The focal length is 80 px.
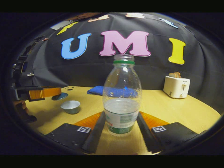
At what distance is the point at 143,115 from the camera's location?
0.377ft

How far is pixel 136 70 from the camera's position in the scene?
613 millimetres

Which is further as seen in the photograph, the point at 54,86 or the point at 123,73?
the point at 54,86

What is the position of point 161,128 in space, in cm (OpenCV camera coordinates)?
(5.9, 5.9, 6.2)

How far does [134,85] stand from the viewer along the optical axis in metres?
0.105

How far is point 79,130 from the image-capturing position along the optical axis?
0.215ft

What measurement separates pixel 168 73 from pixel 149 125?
0.715 m

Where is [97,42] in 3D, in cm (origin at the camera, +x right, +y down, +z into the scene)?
(-13.5, -43.5, 59.7)

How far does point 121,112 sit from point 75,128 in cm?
6.9

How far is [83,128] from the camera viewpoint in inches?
2.84

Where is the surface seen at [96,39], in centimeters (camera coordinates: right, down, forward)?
(-15.1, -46.9, 59.1)

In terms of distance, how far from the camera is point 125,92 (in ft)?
0.332

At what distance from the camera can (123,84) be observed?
10.3 centimetres

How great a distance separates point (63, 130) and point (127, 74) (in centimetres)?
12.1

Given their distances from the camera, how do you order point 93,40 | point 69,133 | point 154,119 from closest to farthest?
point 69,133, point 154,119, point 93,40

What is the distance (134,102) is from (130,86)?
2.7 cm

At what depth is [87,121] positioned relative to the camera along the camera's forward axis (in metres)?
0.101

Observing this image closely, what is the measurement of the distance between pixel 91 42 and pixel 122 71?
683mm

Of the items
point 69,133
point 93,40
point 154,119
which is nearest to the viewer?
point 69,133

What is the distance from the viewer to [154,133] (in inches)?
2.29

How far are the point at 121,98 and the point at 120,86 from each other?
19mm

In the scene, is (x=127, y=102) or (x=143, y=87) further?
(x=143, y=87)

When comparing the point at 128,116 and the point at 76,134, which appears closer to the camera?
the point at 76,134
